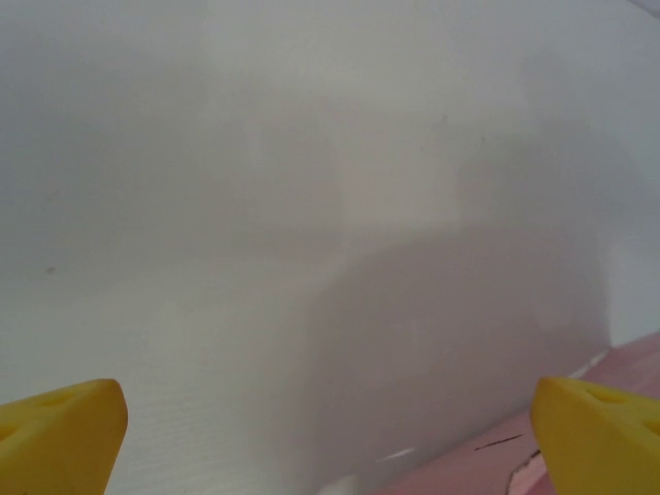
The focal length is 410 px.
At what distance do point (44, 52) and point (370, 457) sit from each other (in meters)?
0.239

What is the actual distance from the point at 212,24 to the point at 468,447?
0.273 m

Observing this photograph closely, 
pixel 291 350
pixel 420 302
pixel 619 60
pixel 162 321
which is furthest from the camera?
pixel 619 60

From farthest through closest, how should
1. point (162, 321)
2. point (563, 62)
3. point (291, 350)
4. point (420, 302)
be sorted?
point (563, 62) > point (420, 302) > point (291, 350) > point (162, 321)

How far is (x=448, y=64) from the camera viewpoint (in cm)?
29.7

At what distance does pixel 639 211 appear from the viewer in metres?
0.402

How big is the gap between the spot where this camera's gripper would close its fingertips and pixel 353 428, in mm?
125

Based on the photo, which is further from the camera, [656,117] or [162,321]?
[656,117]

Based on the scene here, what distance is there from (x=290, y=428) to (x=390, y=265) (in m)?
0.103

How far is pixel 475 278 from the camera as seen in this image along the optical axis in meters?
0.268

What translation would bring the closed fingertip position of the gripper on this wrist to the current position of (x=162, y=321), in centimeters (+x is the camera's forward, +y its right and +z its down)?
(7.7, -7.1, -0.3)

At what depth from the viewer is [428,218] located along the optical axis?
0.257m

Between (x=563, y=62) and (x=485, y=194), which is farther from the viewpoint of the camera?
(x=563, y=62)

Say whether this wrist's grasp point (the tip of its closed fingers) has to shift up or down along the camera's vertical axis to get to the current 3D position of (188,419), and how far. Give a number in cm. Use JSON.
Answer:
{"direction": "down", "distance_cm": 3.7}

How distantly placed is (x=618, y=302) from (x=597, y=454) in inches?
13.61

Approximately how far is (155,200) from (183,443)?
10.4 cm

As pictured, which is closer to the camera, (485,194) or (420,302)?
(420,302)

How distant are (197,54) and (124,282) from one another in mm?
118

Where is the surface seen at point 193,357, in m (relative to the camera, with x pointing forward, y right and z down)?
(0.173, -0.057, 0.047)

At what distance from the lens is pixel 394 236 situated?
9.47 inches

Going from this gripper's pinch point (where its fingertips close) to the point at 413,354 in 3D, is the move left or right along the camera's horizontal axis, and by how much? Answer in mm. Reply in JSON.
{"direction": "right", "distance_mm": 48}

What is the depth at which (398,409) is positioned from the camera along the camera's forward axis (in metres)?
0.219

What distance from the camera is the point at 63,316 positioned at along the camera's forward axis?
0.503ft

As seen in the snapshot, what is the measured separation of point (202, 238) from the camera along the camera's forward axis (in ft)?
0.607

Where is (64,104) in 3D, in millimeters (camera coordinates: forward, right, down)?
(167, -109, -60)

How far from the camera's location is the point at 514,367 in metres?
0.270

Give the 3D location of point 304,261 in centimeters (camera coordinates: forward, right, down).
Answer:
(20.8, -1.1, 0.7)
